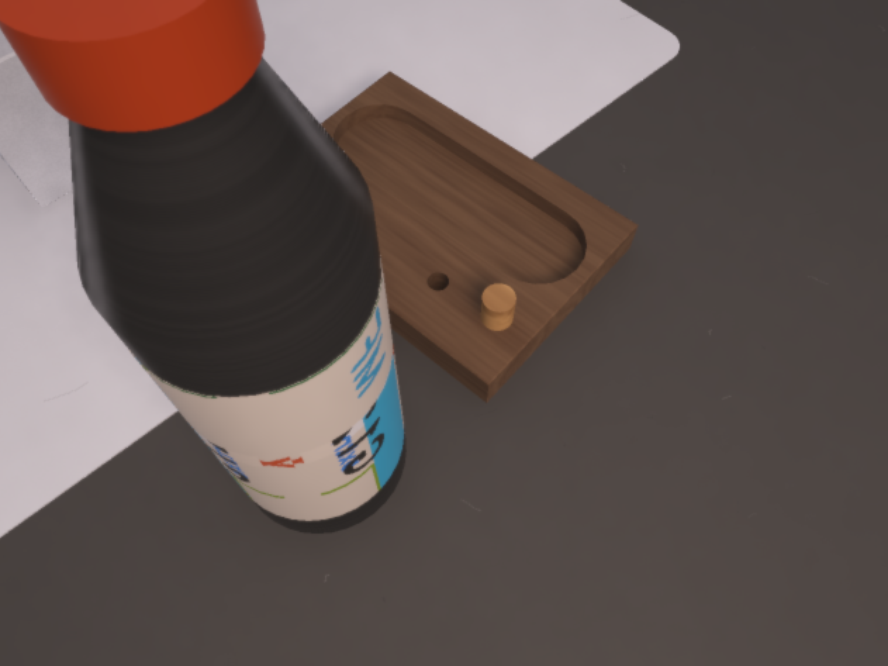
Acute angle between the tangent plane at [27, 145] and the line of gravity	0°
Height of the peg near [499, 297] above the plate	12mm
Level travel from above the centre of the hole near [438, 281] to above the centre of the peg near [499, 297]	24mm
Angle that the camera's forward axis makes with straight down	30°
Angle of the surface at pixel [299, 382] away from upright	1°
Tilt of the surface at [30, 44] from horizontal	90°
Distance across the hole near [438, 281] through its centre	7mm
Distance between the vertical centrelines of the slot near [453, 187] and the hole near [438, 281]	42mm
